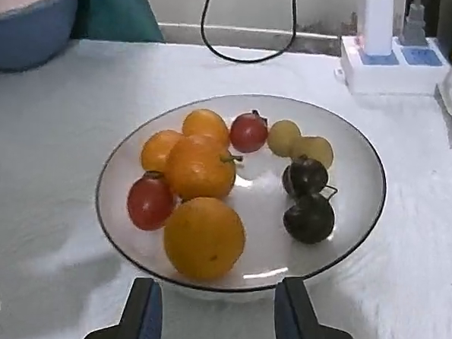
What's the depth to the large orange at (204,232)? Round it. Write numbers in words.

twenty-three centimetres

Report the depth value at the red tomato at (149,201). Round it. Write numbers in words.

twenty-seven centimetres

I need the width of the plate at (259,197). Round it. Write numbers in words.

seventeen centimetres

